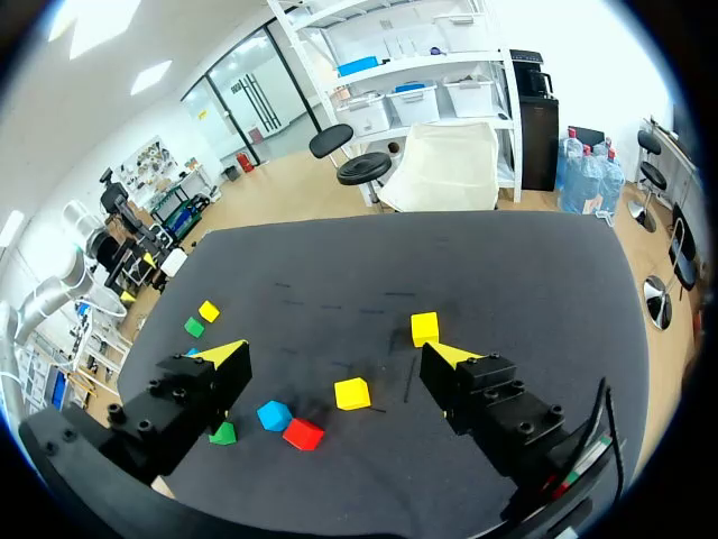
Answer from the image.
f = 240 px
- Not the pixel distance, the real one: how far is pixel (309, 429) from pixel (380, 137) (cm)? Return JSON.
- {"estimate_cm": 146.4}
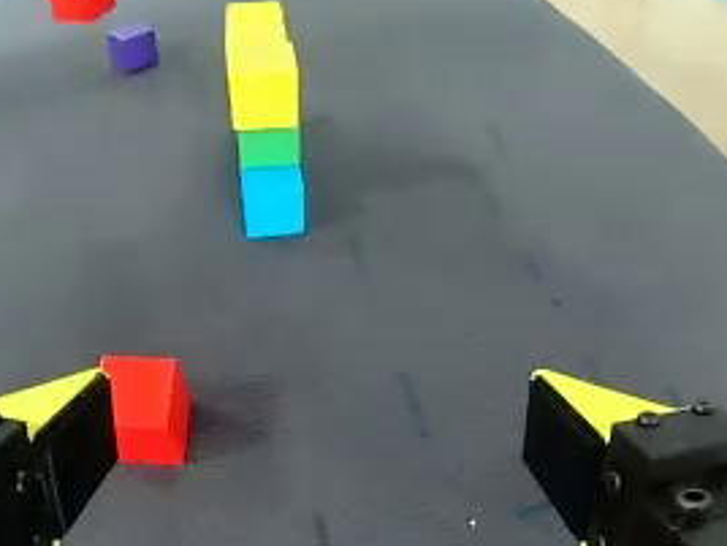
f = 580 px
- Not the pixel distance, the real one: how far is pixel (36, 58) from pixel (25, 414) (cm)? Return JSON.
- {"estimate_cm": 47.0}
